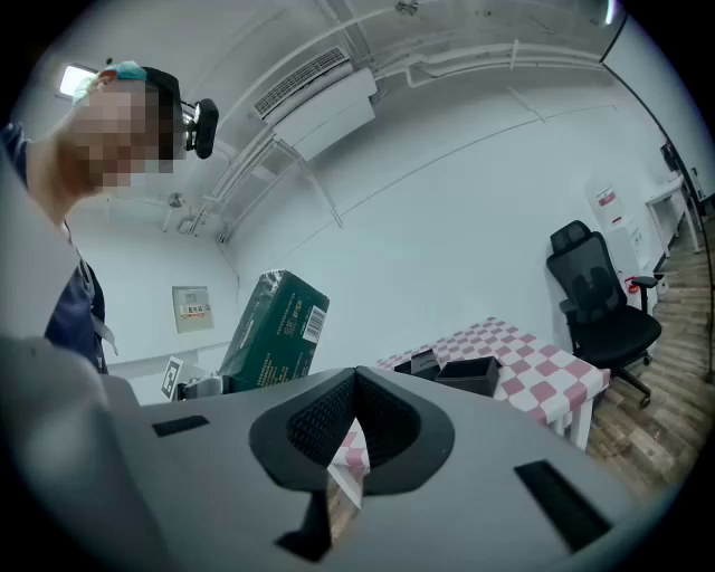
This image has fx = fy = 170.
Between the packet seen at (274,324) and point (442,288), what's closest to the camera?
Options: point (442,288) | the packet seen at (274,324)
the packet seen at (274,324)
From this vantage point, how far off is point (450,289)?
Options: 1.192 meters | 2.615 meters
1.192 meters
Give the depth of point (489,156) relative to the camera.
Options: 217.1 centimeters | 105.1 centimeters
105.1 centimeters
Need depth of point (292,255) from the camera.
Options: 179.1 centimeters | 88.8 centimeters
179.1 centimeters
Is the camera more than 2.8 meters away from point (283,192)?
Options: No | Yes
No
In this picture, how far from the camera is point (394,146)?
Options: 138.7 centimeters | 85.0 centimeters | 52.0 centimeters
138.7 centimeters
